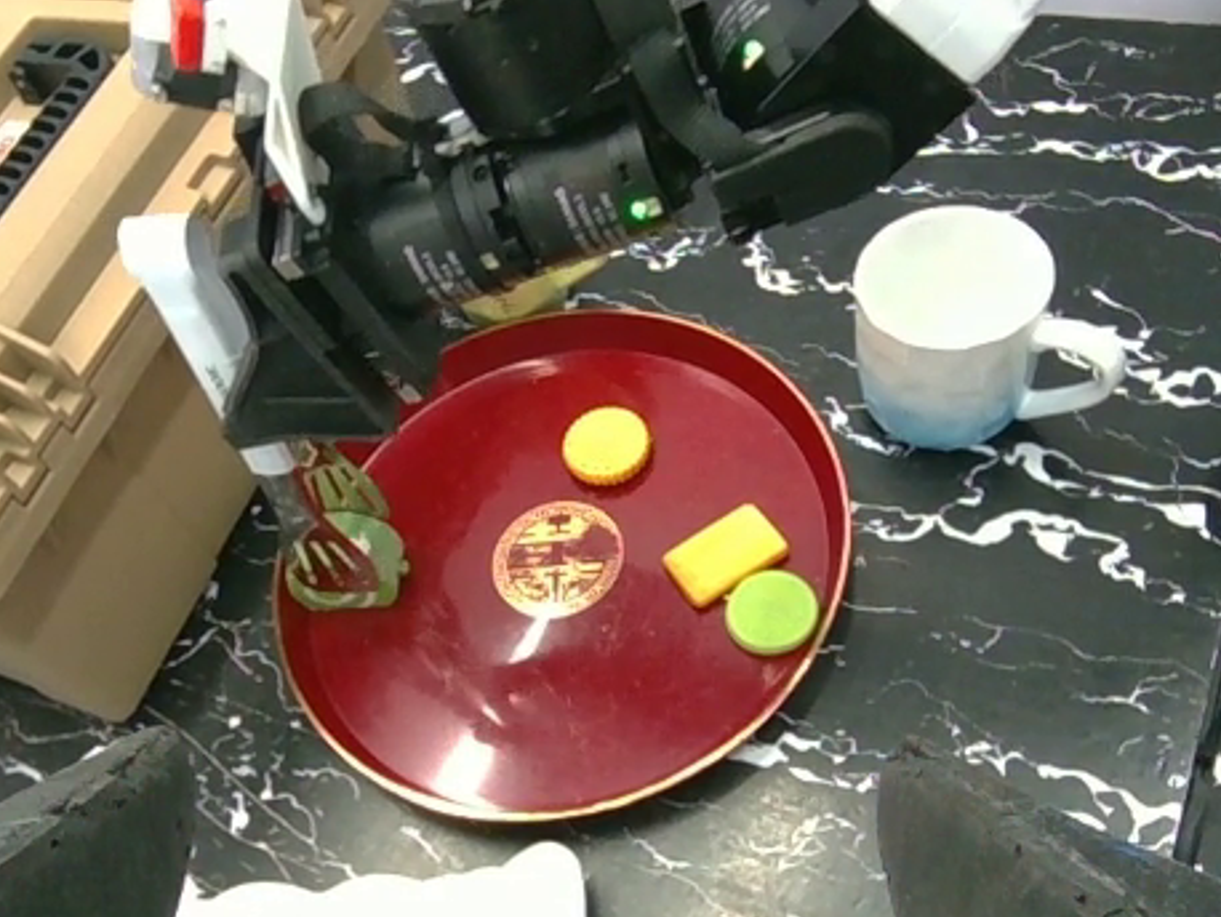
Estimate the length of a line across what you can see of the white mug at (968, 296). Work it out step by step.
Actual size ≈ 10.8 cm
Edges: (940, 210), (1010, 423)
Apparent size = √((1010 - 940)² + (423 - 210)²) = 224 px
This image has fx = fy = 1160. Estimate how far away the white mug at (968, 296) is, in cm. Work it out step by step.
Depth = focal length · actual size / apparent size = 1160 · 10.8 / 224 = 55.9 cm
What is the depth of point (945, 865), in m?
0.12
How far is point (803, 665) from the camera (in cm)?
52.5
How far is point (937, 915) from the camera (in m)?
0.13
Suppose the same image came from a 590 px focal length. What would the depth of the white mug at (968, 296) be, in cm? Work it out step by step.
Depth = focal length · actual size / apparent size = 590 · 10.8 / 224 = 28.4 cm
